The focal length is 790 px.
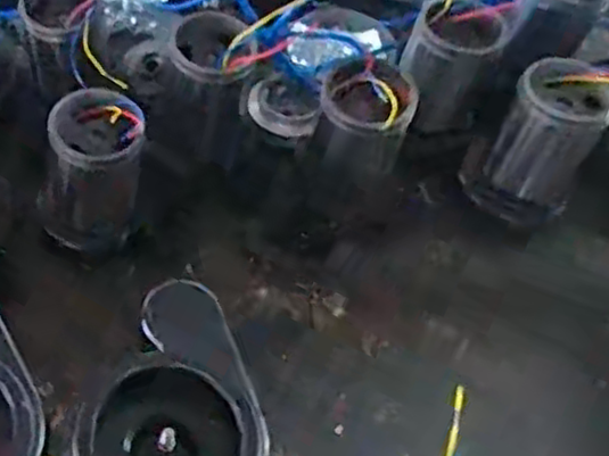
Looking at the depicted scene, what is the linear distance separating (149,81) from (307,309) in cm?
35.1

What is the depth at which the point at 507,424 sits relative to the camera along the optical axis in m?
0.83

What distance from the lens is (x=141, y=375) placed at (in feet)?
1.85

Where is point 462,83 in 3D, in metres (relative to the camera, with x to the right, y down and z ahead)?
(0.159, -0.155, 0.911)

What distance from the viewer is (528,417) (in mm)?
842

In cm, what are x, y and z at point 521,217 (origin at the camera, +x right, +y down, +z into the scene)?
(22.4, -1.0, 92.9)

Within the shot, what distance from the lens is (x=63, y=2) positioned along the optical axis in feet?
2.77

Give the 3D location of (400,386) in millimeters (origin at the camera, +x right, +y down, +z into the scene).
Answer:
(84, 156, 805)

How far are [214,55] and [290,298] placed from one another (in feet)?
0.89

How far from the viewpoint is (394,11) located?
1047 mm

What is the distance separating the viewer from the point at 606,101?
847 mm

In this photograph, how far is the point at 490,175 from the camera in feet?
2.96

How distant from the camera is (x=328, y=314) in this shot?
82.8cm

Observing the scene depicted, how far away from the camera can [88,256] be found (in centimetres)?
77.4
